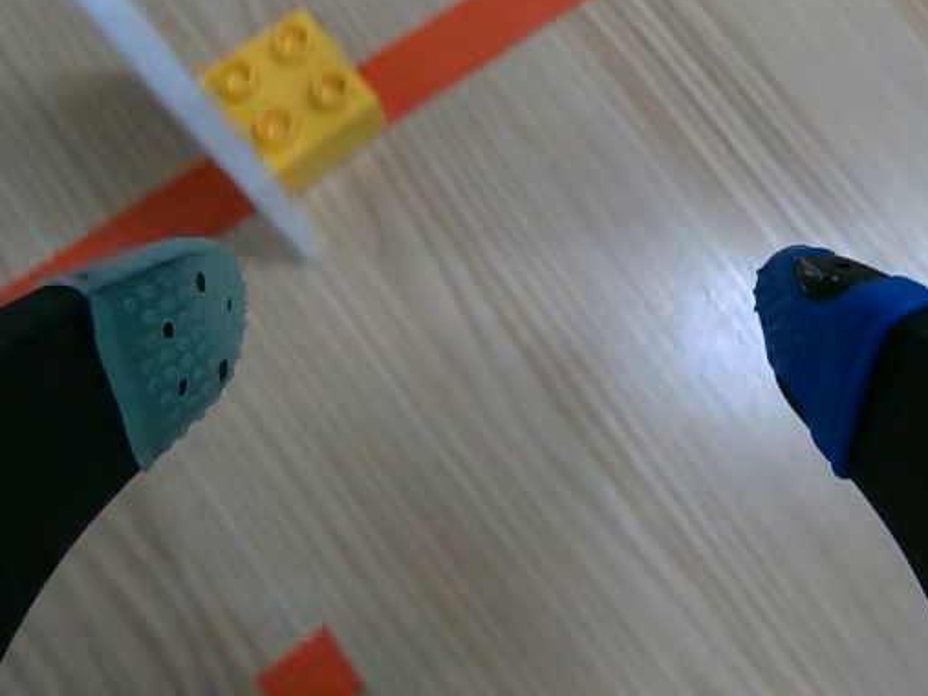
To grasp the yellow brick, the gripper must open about 3 cm.
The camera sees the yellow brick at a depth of 18 cm.
